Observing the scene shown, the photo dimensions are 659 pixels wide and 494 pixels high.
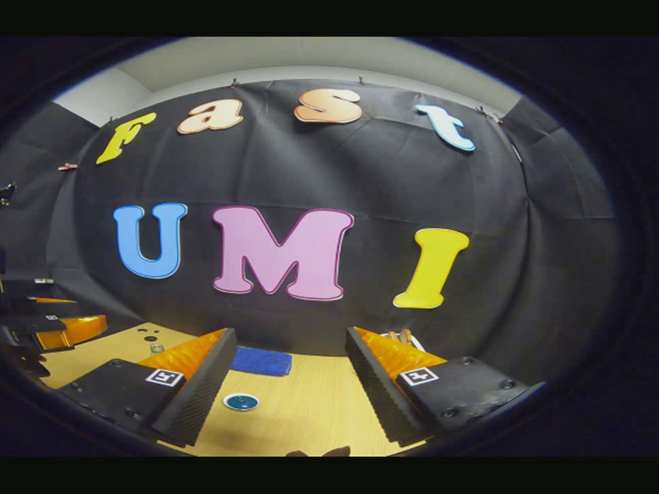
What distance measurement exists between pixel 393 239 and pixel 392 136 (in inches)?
13.47

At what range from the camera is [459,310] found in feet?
1.907

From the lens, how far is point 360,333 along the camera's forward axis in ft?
0.441

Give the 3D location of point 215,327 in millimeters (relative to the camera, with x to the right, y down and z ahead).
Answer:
(-358, 295, 549)

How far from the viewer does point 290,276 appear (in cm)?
53.3

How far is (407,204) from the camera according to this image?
0.521m

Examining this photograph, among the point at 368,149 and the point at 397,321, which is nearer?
the point at 368,149

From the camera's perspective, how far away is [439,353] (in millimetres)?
606

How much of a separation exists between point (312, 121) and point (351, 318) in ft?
2.112

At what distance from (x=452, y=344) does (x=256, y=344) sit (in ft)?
2.417

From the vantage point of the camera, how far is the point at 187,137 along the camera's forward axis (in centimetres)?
45.1

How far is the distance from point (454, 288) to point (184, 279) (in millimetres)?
856

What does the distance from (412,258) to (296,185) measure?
0.378m

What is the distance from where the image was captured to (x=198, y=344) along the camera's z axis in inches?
3.76

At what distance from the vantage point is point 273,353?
577mm

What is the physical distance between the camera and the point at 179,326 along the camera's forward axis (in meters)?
0.547

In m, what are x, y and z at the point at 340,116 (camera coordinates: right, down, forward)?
(0.057, -0.421, 0.468)

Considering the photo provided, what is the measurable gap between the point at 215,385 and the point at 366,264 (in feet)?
1.629

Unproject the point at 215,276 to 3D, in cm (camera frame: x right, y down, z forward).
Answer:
(-31.6, 9.0, 51.7)
